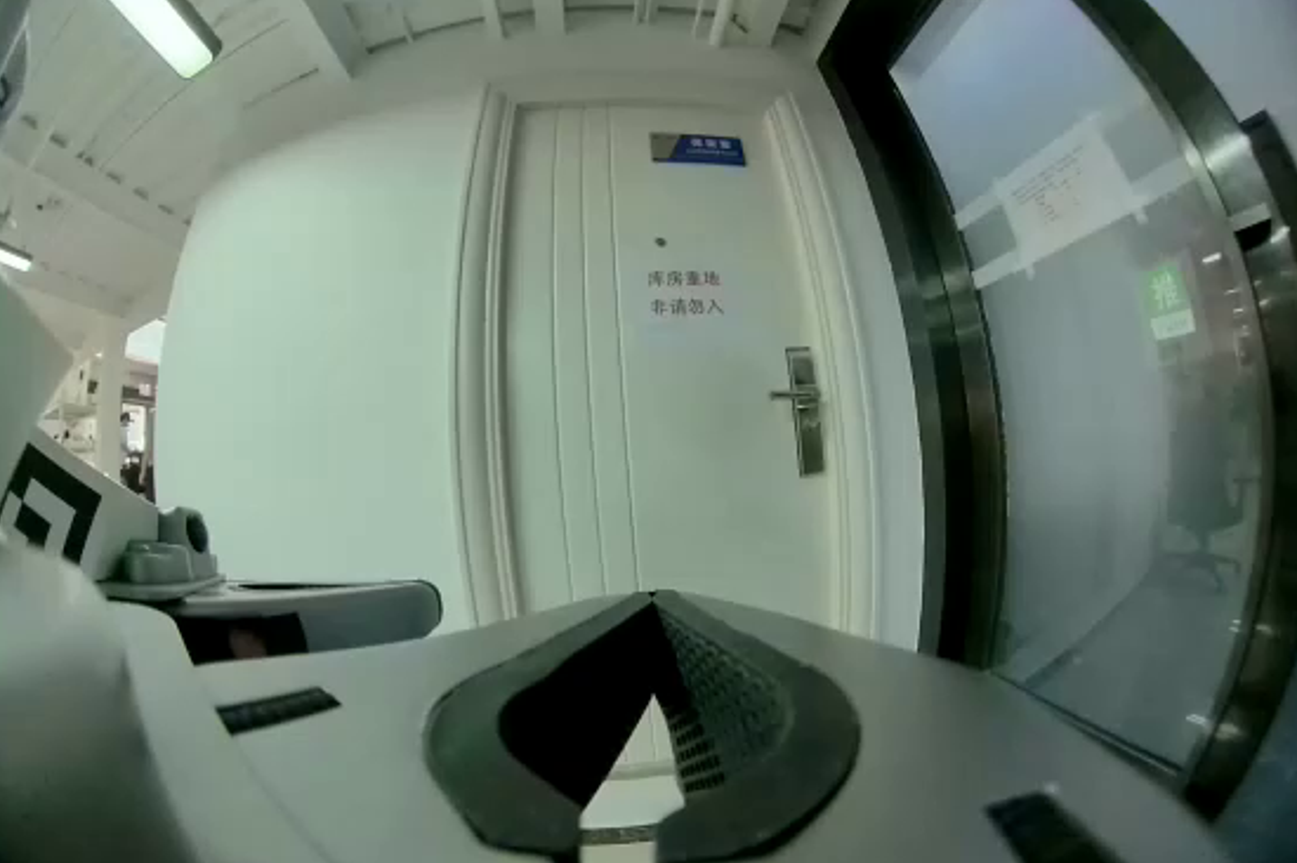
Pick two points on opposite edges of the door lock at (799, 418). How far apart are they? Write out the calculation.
Real size ≈ 33.6 cm
Edge pixels: (789, 347), (807, 475)
Size in pixels = √((807 - 789)² + (475 - 347)²) = 129 px
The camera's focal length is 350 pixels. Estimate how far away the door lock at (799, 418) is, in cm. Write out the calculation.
Depth = focal length · real size / size in pixels = 350 · 33.6 / 129 = 91.2 cm
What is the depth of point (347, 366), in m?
0.73
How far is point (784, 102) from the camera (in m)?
0.91
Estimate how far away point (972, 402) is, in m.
0.79
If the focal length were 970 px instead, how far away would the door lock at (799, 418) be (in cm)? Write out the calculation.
Depth = focal length · real size / size in pixels = 970 · 33.6 / 129 = 252.7 cm
